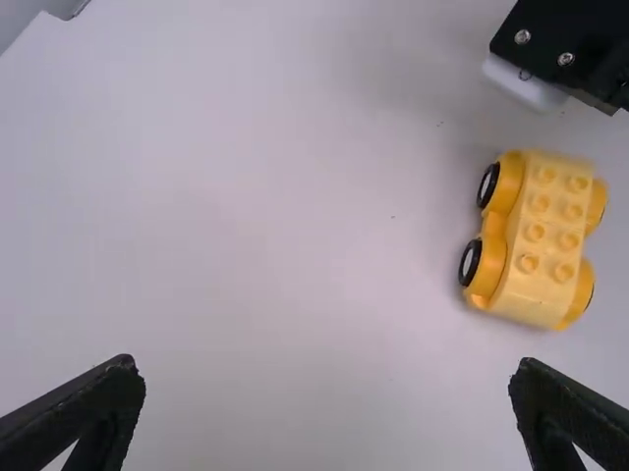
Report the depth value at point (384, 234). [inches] 9.2 in
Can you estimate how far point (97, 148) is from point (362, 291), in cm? 20.6 cm
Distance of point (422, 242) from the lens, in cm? 23.2 cm
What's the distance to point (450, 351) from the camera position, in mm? 215 mm
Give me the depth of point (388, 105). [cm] 25.6 cm
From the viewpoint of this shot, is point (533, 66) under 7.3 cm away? No
